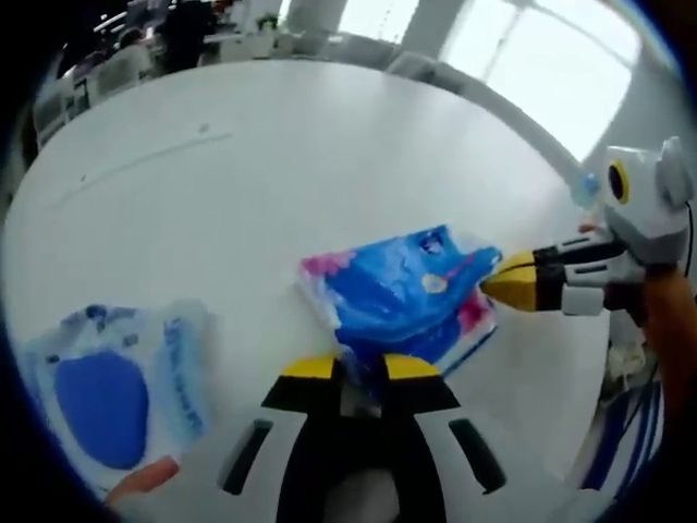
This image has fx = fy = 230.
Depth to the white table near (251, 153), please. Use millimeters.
206 mm
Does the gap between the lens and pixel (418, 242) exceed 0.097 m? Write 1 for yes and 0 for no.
1
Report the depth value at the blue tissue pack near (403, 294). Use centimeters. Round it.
13 cm
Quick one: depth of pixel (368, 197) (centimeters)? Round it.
21 cm
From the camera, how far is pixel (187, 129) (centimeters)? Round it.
21 cm
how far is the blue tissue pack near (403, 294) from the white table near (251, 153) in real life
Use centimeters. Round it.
20 cm
